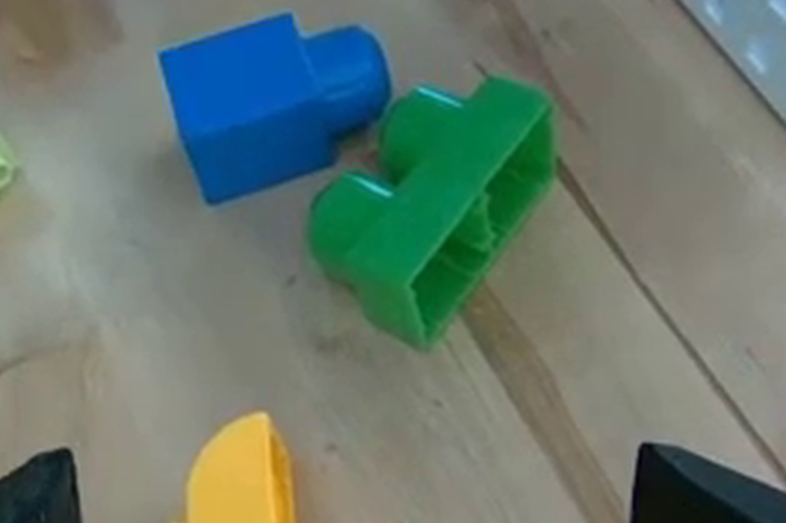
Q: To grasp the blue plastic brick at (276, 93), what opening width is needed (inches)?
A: Around 2.3 inches.
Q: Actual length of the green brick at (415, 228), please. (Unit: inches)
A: Around 2.6 inches.
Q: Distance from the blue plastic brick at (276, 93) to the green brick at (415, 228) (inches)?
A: Around 2.2 inches.
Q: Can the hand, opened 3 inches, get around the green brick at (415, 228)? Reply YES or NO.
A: YES.
